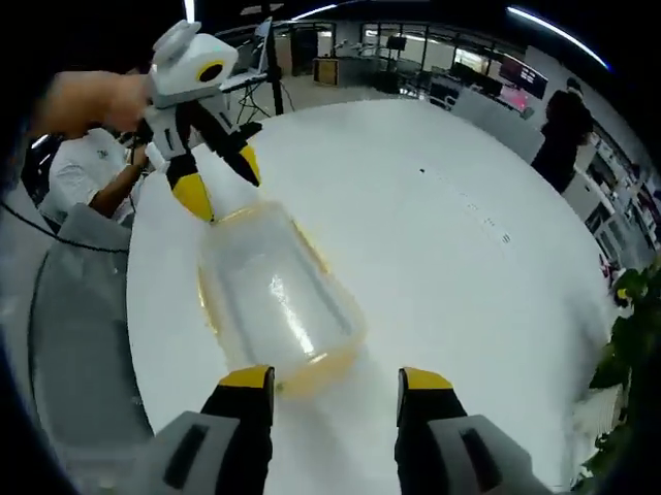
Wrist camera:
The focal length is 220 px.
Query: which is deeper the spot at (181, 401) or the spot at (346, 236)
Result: the spot at (346, 236)
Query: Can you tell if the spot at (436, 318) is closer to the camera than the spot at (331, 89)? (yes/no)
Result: yes
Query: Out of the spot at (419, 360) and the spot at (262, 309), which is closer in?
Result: the spot at (419, 360)
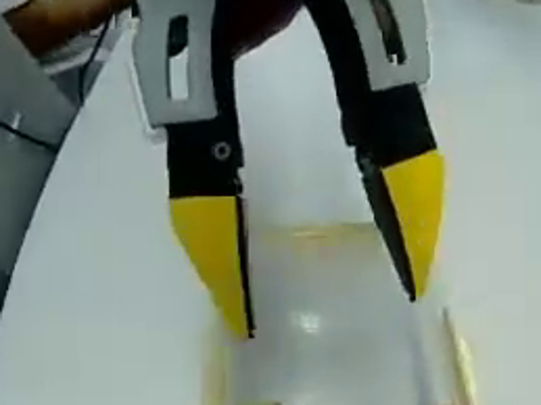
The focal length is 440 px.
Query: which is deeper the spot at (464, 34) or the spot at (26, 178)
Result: the spot at (464, 34)
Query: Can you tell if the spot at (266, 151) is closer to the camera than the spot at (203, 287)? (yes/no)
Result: no
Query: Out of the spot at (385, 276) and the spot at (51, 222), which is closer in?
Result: the spot at (385, 276)
